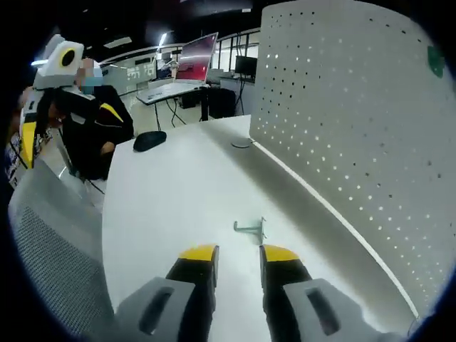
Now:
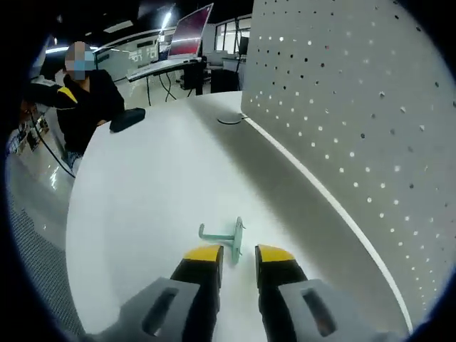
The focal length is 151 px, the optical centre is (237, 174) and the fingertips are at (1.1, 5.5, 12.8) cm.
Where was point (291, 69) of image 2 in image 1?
[293, 94]
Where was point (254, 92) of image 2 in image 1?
[261, 121]
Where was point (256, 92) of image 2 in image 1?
[262, 121]
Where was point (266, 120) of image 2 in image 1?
[272, 145]
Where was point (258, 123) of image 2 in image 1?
[264, 146]
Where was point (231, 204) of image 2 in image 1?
[252, 209]
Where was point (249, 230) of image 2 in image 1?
[269, 225]
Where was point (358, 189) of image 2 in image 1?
[353, 201]
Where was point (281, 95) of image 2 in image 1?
[284, 124]
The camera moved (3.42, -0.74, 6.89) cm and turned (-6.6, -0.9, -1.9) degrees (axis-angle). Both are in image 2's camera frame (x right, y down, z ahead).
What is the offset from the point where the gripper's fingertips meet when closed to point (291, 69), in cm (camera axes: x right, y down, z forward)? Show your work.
In image 1: (293, 94)
Lens distortion: too large to triangulate
Depth by eye ≈ 15.8 cm
Right of the camera ≈ 7.4 cm
Down from the camera ≈ -14.3 cm
From the fingertips = (right, down, depth) - fingertips = (7.4, -14.3, 15.8) - (1.1, 5.5, 12.8) = (6.3, -19.8, 3.0) cm
Between the fingers? no
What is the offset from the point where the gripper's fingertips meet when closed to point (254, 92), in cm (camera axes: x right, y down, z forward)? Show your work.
In image 1: (261, 121)
Lens distortion: large, but it mostly cancels out here
Corrected for the turn = (261, 121) rotated by (6.6, 0.9, 1.9) degrees = (267, 101)
Disparity in x = 267 - 254 = 13 px
Pixels from centre = 267 - 237 = 30 px
Depth = (focal length * move right - pixels from centre * move ahead) / disparity = (151 * 3.42 - 30 * 6.89) / 13 = (516.42 - 206.7) / 13 = 309.72 / 13 = 23.8 cm
Right of the camera ≈ 3.1 cm
Down from the camera ≈ -14.7 cm
From the fingertips = (right, down, depth) - fingertips = (3.1, -14.7, 23.8) - (1.1, 5.5, 12.8) = (2.0, -20.2, 11.0) cm
Between the fingers? no
